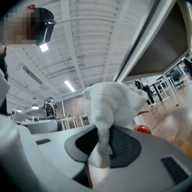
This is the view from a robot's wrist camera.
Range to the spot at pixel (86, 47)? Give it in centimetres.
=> About 198.2 cm.
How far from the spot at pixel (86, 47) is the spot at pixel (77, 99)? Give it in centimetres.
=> Close to 371.1 cm.
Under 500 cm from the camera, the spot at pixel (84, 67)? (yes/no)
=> yes
